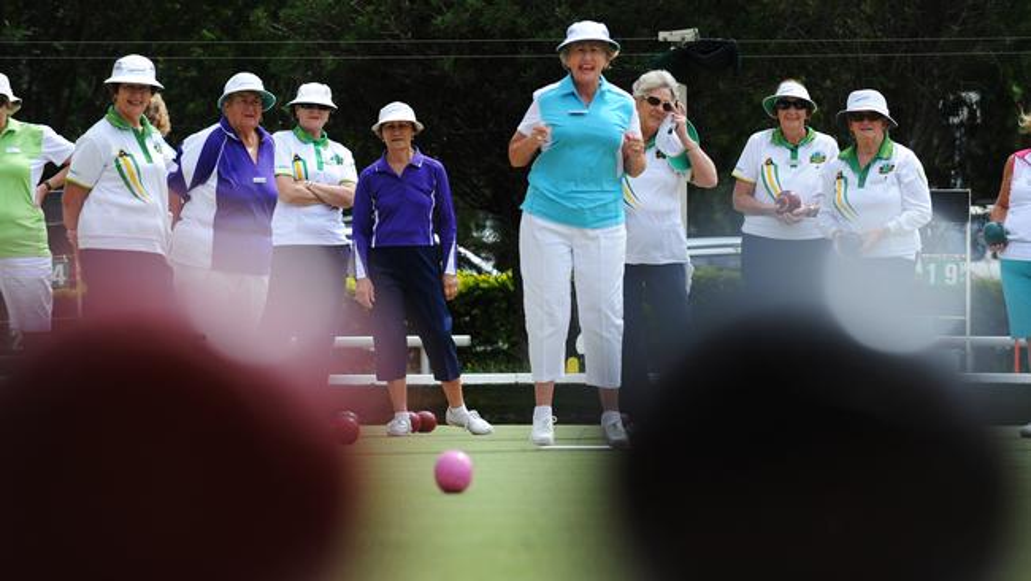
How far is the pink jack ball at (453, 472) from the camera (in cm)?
1419.5
